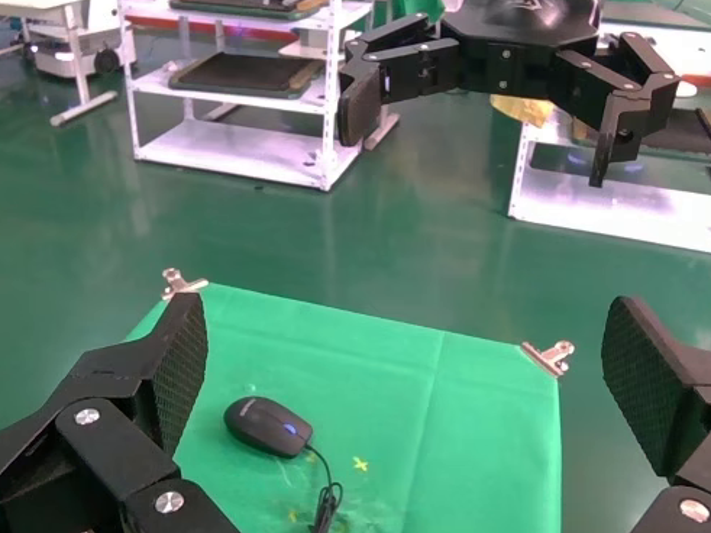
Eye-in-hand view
Q: The spot at (385, 380) nearer to the lens than the spot at (171, 516)? Answer yes or no.
A: no
Q: The spot at (703, 422) nearer to the lens than the spot at (455, 394)? Answer yes or no.
A: yes
Q: Measure how far the spot at (385, 380) and the spot at (267, 325) are from each other.
A: Best guess: 18.9 centimetres.
Q: Estimate how far from the lens the spot at (349, 383) is.
A: Approximately 78.6 centimetres.
Q: How much distance lies between the spot at (703, 422) and the spot at (455, 394), point to point?
A: Roughly 67.9 centimetres.
Q: Depth reading at the spot at (267, 325)?
A: Approximately 87.1 centimetres.
Q: Tell me how far into the scene the spot at (420, 341) sits, measured from the camera.
A: I'd estimate 85.6 centimetres.
Q: How far do you reckon the spot at (171, 516) is from the spot at (420, 341)?
A: That's roughly 78.4 centimetres.
